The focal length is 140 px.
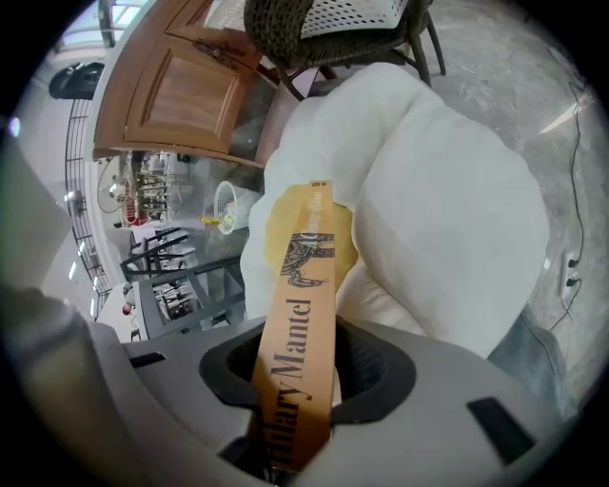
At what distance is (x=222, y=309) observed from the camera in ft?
2.183

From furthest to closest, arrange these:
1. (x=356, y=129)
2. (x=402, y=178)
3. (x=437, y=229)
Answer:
(x=356, y=129) > (x=402, y=178) > (x=437, y=229)

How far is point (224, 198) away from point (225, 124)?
0.526m

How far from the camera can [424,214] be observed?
0.336 ft

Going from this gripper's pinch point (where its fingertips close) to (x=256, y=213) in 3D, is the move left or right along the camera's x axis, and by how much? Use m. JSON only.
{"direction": "left", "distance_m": 0.219}

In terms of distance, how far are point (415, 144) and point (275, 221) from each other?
17.94 inches

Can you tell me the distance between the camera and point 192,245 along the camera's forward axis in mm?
1080

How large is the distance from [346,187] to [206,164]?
2.835 feet

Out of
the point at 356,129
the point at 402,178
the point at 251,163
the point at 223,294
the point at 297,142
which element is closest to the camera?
the point at 402,178

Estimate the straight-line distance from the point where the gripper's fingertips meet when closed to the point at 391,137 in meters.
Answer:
0.212

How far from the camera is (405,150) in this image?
113 mm

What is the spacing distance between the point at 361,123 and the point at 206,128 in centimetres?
39.8

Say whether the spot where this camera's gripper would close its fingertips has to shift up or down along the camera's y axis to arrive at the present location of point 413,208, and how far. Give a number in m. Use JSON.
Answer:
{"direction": "up", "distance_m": 0.087}

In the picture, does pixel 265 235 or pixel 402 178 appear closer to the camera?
pixel 402 178

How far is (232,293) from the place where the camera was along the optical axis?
3.236 ft

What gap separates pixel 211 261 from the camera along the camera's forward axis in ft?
3.091

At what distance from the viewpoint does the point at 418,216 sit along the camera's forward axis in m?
0.108

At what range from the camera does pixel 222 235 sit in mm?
925

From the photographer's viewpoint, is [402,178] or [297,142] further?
[297,142]

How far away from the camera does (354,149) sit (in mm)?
196

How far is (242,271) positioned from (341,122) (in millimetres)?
722

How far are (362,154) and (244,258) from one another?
66.1 cm

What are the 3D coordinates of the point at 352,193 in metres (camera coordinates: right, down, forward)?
(0.093, -0.105, 0.271)

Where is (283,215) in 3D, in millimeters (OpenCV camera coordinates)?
(-78, -102, 471)

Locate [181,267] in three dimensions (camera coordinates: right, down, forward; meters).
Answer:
(-1.743, 0.303, 1.619)

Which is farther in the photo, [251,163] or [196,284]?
[196,284]

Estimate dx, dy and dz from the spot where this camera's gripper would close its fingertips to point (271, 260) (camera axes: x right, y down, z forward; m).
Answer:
(-0.129, 0.003, 0.445)
